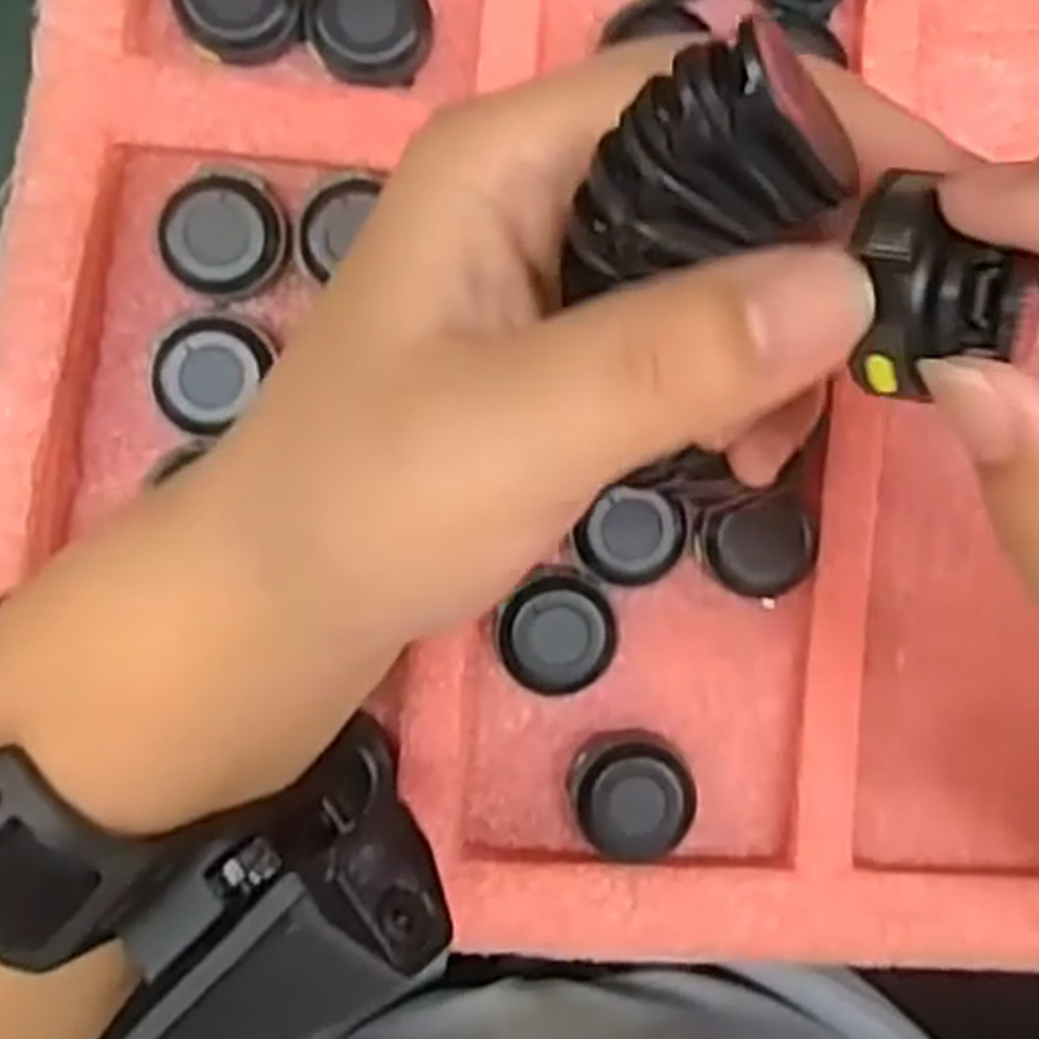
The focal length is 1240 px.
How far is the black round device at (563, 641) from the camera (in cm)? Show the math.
Endpoints: (556, 570), (556, 697)
Physical span ≈ 3.1 cm
Span in the image = 697 − 570 = 127 px
Depth = focal length × physical span / span in the image = 1240 × 3.1 / 127 = 30.3 cm
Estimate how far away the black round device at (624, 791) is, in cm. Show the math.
Endpoints: (635, 734), (635, 866)
Physical span ≈ 3.2 cm
Span in the image = 866 − 734 = 132 px
Depth = focal length × physical span / span in the image = 1240 × 3.2 / 132 = 30.1 cm
